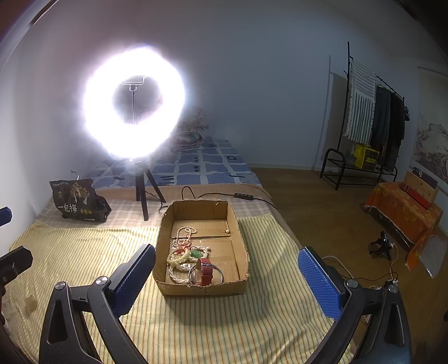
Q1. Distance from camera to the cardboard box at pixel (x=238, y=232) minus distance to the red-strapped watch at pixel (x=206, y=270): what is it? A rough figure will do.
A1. about 103 millimetres

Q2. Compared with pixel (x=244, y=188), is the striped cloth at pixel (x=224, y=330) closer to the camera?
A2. yes

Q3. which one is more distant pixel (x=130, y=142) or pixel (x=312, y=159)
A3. pixel (x=312, y=159)

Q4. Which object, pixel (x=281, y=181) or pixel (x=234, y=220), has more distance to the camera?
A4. pixel (x=281, y=181)

